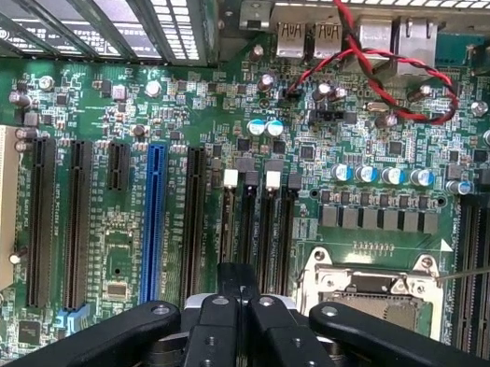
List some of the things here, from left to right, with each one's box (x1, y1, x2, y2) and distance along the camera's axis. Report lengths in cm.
- cylindrical capacitor: [8, 92, 32, 107], 18.9 cm
- black ram slot: [26, 138, 56, 307], 19.0 cm
- black expansion slot: [63, 141, 93, 310], 19.2 cm
- blue expansion slot: [139, 144, 167, 303], 19.0 cm
- black expansion slot: [180, 148, 206, 304], 18.8 cm
- cylindrical capacitor: [246, 120, 266, 136], 18.6 cm
- cylindrical capacitor: [258, 74, 274, 92], 18.2 cm
- cylindrical capacitor: [265, 120, 284, 137], 18.5 cm
- cylindrical capacitor: [331, 163, 352, 181], 18.5 cm
- cylindrical capacitor: [355, 165, 378, 183], 18.4 cm
- cylindrical capacitor: [381, 167, 404, 185], 18.4 cm
- cylindrical capacitor: [406, 85, 433, 103], 17.9 cm
- cylindrical capacitor: [445, 180, 473, 195], 18.5 cm

